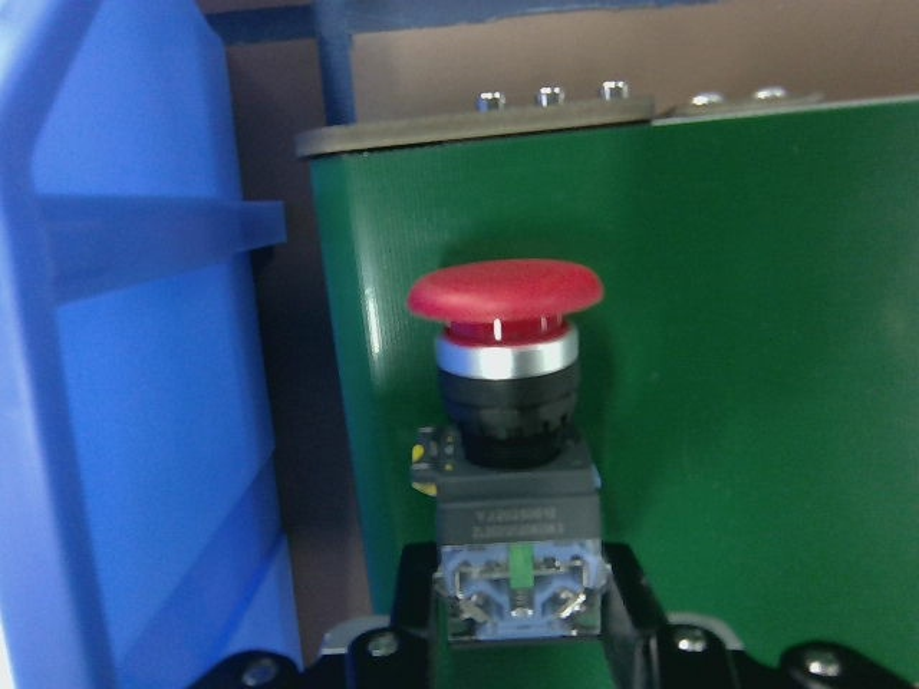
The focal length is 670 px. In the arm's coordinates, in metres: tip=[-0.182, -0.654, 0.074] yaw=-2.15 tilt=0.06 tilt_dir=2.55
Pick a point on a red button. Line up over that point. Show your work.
Red button: pixel (509, 302)
Where the gripper would land: (515, 585)
Gap right in the image ~ -0.002 m
Gap up in the image ~ 0.070 m
Image right, in the arm's axes = (cos(yaw), sin(yaw)) = (cos(-2.15), sin(-2.15)) = (-0.547, -0.837)
Image up, in the arm's axes = (-sin(yaw), cos(yaw)) = (0.837, -0.547)
Move = gap right * image right + gap up * image up = -0.002 * (-0.547, -0.837) + 0.070 * (0.837, -0.547) = (0.060, -0.037) m
Target = tip + move = (-0.182, -0.654) + (0.060, -0.037) = (-0.122, -0.691) m
Length of the move = sqrt(0.060**2 + (-0.037)**2) = 0.070 m
Lined up to begin with (within 0.02 m)? 0.070 >= 0.02, so no
